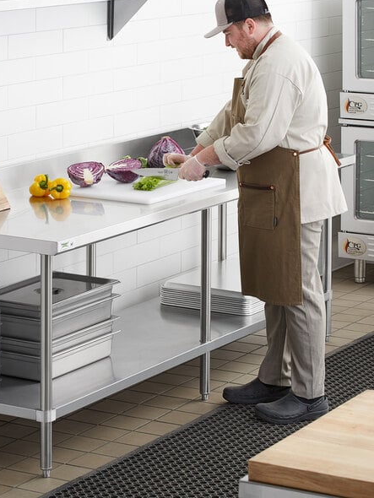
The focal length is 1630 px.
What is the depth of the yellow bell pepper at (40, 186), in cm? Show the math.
Opposite edges: (40, 174), (40, 198)
Real size ≈ 10.1 cm
Apparent size = 198 − 174 = 24 px
Depth = focal length × real size / apparent size = 1630 × 10.1 / 24 = 686.0 cm
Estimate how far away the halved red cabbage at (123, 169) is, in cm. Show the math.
Opposite edges: (105, 168), (140, 168)
Real size ≈ 15.3 cm
Apparent size = 140 − 105 = 35 px
Depth = focal length × real size / apparent size = 1630 × 15.3 / 35 = 712.5 cm
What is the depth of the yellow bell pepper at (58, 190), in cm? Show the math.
Opposite edges: (48, 188), (72, 188)
Real size ≈ 9.8 cm
Apparent size = 72 − 48 = 24 px
Depth = focal length × real size / apparent size = 1630 × 9.8 / 24 = 665.6 cm
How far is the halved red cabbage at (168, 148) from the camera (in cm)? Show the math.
Opposite edges: (147, 164), (178, 144)
Real size ≈ 17.4 cm
Apparent size = √((178 − 147)² + (164 − 144)²) = 37 px
Depth = focal length × real size / apparent size = 1630 × 17.4 / 37 = 766.5 cm
